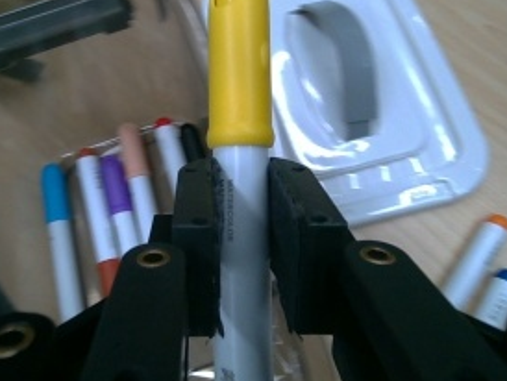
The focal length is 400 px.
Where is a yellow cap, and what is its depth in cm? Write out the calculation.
Location: (241, 60)
Opposite edges: (210, 58), (269, 58)
Apparent span = 269 - 210 = 59 px
Actual span: about 1.7 cm
Distance from the camera = focal length * actual span / apparent span = 400 * 1.7 / 59 = 11.5 cm
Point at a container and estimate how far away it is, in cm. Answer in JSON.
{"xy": [111, 87], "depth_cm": 27.9}
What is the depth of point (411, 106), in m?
0.30
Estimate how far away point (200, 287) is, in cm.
7.5
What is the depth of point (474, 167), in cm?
27.4
